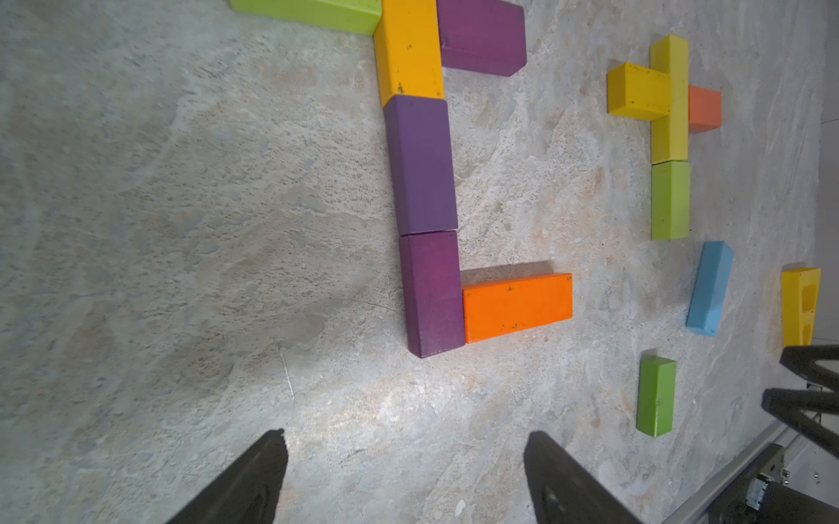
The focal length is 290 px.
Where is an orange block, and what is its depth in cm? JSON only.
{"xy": [505, 306], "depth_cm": 16.6}
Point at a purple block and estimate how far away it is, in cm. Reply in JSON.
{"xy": [435, 326], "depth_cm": 14.7}
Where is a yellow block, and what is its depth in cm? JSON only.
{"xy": [406, 35], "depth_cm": 13.2}
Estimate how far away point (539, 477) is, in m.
0.08
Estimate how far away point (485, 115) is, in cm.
17.1
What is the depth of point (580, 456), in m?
0.23
